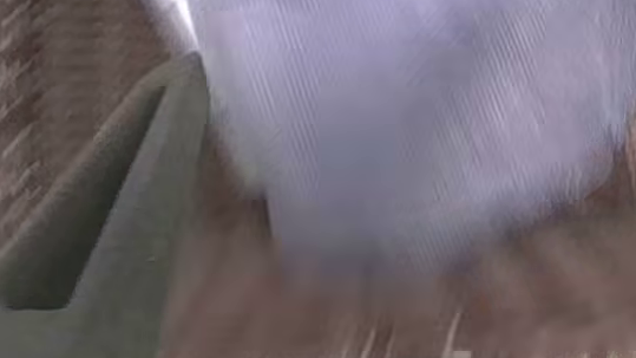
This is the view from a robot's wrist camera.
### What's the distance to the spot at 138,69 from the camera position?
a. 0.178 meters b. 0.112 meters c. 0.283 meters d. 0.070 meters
c

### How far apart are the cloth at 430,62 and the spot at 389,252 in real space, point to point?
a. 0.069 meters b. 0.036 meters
a

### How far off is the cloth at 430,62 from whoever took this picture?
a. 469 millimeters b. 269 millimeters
b

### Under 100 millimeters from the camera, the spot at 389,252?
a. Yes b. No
b

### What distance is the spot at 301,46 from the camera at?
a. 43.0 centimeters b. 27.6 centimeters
b

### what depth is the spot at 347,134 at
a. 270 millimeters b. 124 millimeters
a

